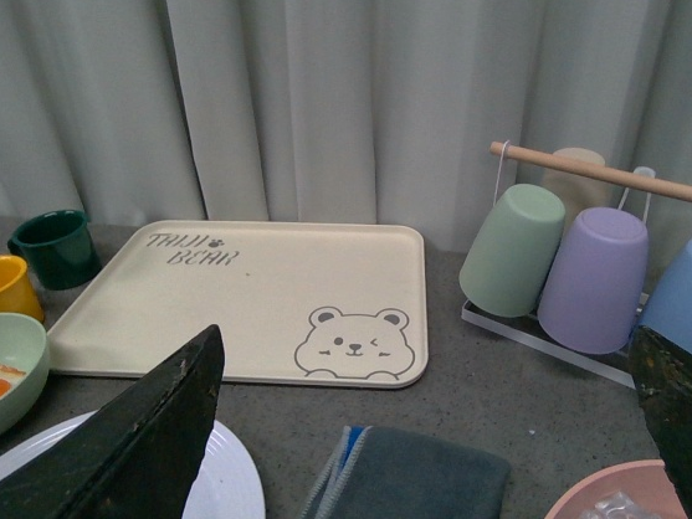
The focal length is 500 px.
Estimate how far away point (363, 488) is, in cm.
34.9
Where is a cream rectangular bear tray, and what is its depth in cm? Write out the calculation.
Position in the image: (316, 304)
Edges: (83, 294), (425, 308)
Span in the image = √((425 − 83)² + (308 − 294)²) = 342 px
True span ≈ 38.2 cm
Depth = focal length × true span / span in the image = 500 × 38.2 / 342 = 55.8 cm
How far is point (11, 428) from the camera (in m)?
0.408
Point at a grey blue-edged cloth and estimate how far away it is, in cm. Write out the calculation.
Position in the image: (382, 472)
Edges: (322, 472), (508, 472)
Span in the image = 508 − 322 = 186 px
True span ≈ 13.6 cm
Depth = focal length × true span / span in the image = 500 × 13.6 / 186 = 36.6 cm
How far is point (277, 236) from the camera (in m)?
0.655
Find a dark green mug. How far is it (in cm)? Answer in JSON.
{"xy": [56, 245], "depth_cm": 53.8}
